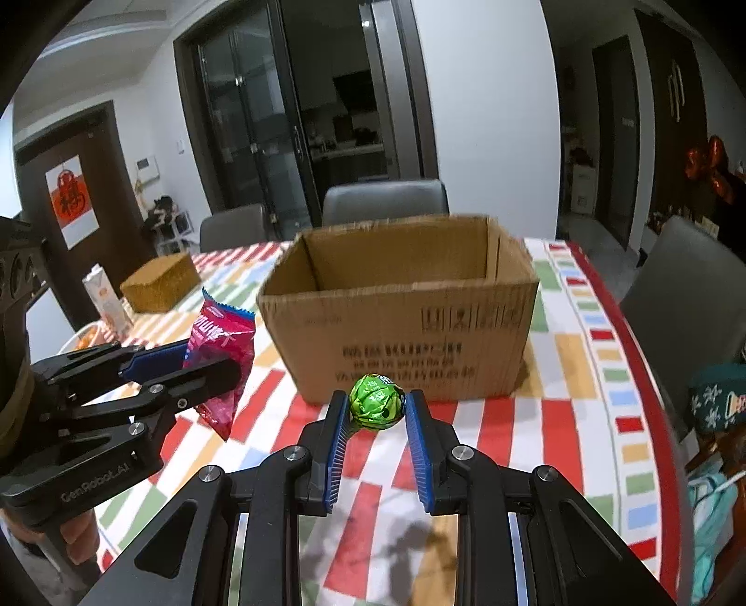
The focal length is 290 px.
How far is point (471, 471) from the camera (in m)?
0.070
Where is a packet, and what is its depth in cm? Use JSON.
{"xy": [224, 345], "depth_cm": 13.0}
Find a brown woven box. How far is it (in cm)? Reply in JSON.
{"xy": [161, 282], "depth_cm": 55.3}
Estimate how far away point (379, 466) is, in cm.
24.9
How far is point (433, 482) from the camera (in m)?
0.070
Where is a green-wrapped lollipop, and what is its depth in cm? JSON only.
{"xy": [376, 400], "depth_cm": 11.4}
